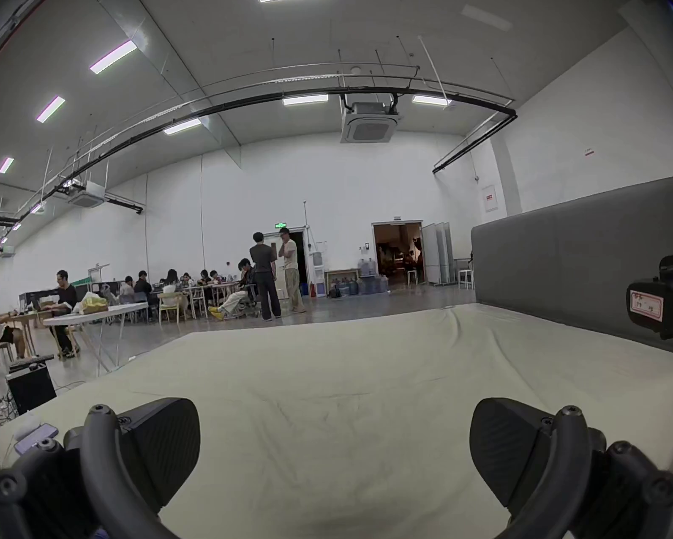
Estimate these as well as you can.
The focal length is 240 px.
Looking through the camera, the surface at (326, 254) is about 7.25 m away.
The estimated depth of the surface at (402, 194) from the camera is 7.36 m.
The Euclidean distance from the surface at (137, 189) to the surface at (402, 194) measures 9.78 m.
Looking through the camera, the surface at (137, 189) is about 6.87 m away.
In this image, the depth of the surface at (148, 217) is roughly 6.90 m.
